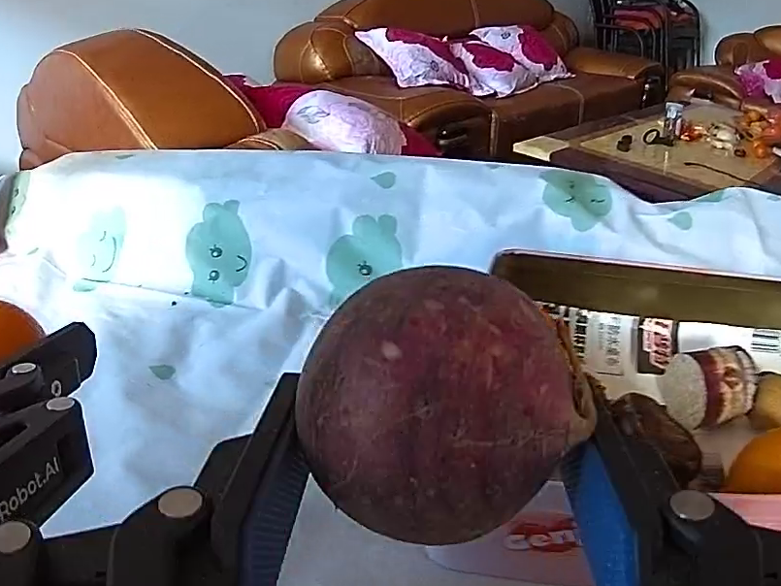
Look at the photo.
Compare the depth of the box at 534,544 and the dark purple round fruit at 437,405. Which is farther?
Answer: The box is deeper.
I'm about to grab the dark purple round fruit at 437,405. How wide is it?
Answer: My estimate is 4.6 centimeters.
